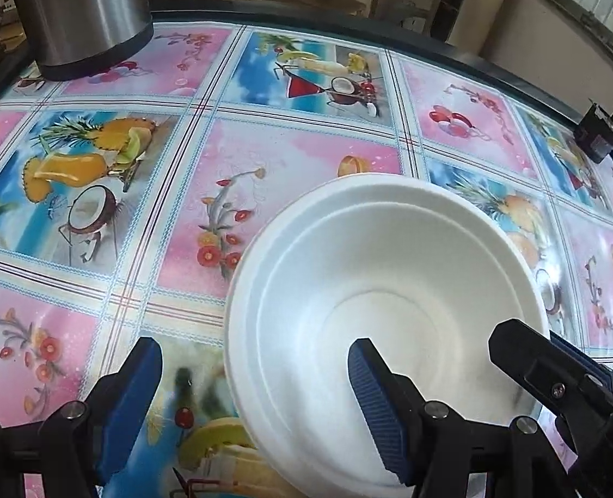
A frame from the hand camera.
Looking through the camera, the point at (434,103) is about 263 mm away.
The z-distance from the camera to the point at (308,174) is 195 mm.
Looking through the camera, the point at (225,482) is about 112 mm away.
